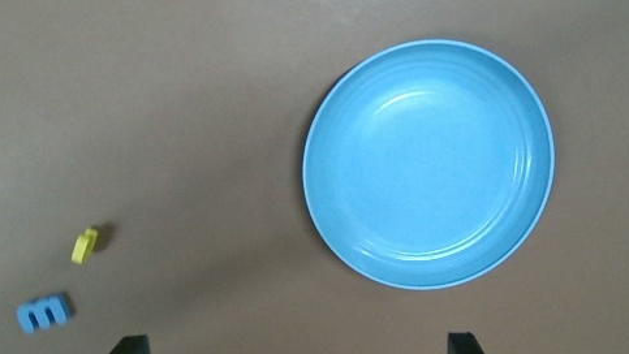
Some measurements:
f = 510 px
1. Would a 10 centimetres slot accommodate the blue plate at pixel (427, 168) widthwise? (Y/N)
N
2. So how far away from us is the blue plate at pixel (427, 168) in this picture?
41.1 centimetres
